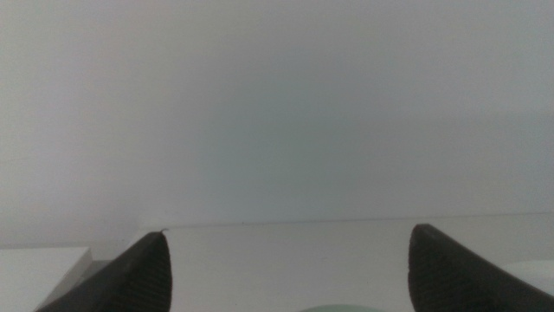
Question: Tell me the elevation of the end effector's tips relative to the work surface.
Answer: 226mm

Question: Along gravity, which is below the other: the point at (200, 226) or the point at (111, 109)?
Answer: the point at (200, 226)

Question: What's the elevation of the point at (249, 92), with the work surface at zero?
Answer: 219mm

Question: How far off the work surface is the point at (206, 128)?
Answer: 164mm

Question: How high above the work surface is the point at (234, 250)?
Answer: 0mm

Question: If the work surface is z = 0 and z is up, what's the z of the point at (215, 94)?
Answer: 218mm

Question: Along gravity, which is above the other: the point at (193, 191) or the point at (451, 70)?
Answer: the point at (451, 70)

